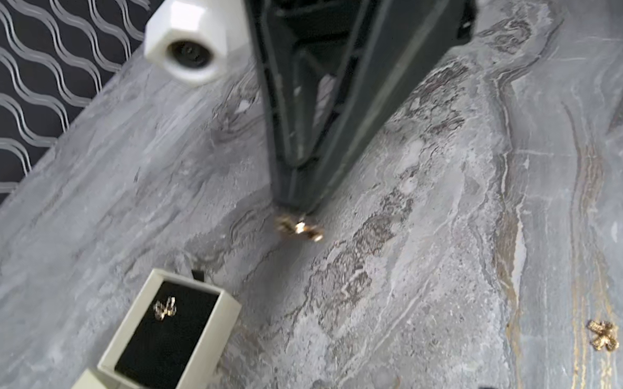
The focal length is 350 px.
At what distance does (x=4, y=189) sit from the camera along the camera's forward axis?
0.518 m

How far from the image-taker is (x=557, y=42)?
332 millimetres

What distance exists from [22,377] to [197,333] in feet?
0.611

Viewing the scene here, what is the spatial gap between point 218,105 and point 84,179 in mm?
197

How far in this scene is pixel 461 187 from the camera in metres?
0.276

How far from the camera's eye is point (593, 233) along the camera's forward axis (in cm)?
22.6

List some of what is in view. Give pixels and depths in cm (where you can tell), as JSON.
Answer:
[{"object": "stored earring", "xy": [165, 309], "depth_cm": 27.2}, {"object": "held earring", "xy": [300, 227]}, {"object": "loose earring", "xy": [601, 335], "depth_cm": 19.3}]

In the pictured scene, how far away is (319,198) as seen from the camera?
0.119 m

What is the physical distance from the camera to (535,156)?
0.892 ft

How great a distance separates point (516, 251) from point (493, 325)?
2.04 inches

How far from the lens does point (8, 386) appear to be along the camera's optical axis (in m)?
0.304

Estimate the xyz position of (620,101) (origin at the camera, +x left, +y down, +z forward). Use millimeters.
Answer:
(-243, -68, 276)

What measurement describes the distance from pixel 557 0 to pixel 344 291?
0.357 m

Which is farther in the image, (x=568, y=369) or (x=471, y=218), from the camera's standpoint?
(x=471, y=218)

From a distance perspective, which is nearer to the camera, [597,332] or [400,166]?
[597,332]

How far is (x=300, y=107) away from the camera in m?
0.133

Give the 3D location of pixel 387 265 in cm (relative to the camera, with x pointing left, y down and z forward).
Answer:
(-5.6, 4.9, 25.8)

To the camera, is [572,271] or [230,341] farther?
[230,341]
